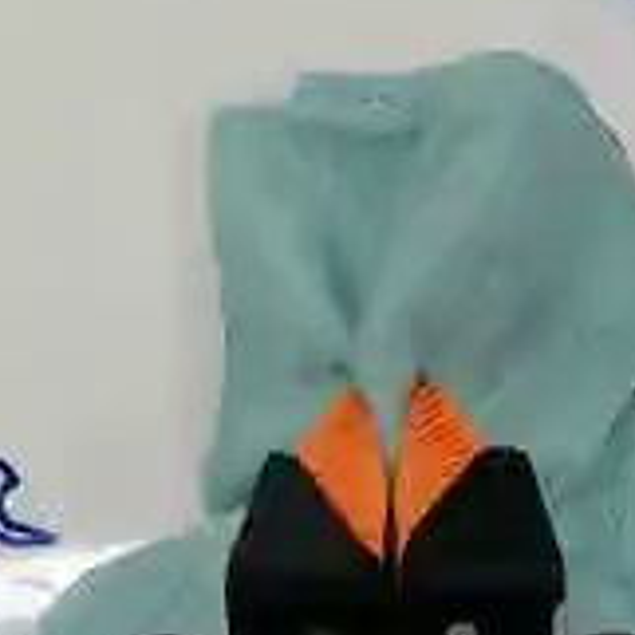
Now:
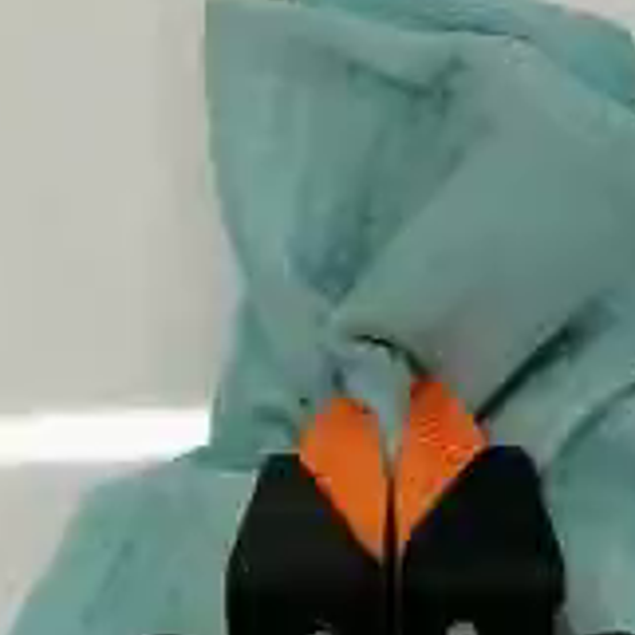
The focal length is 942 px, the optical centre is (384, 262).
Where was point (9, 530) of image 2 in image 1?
out of view
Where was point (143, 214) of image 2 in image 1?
out of view
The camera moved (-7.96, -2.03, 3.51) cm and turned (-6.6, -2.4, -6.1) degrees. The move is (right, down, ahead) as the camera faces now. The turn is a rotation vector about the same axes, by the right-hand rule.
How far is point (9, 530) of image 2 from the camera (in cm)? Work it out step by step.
In image 1: out of view, so can't triangulate
Depth by eye: about 21.2 cm
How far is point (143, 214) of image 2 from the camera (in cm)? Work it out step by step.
In image 1: out of view, so can't triangulate
Depth by eye: about 23.7 cm
